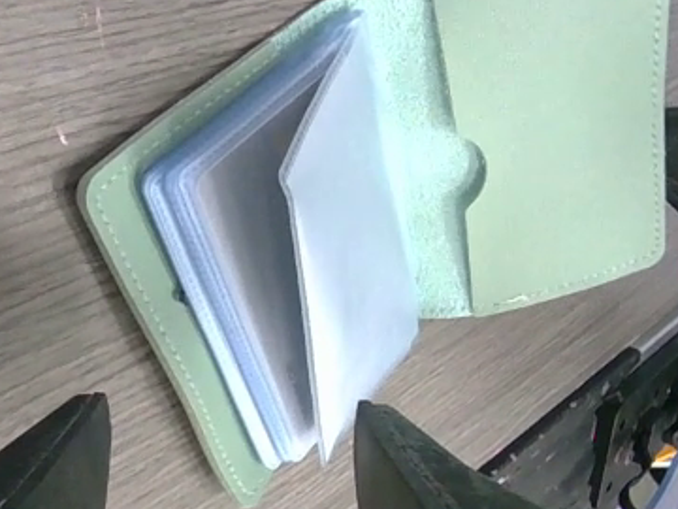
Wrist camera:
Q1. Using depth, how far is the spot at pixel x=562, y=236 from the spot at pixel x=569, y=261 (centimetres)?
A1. 0.8

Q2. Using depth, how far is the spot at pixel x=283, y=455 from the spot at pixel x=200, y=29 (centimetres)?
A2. 10.7

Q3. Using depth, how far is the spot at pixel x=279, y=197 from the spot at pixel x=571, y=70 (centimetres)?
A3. 8.3

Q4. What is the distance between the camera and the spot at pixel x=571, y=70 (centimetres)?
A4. 21.4

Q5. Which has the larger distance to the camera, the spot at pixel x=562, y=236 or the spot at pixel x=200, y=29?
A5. spot at pixel x=562, y=236

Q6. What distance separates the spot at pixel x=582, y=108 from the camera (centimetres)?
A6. 21.8

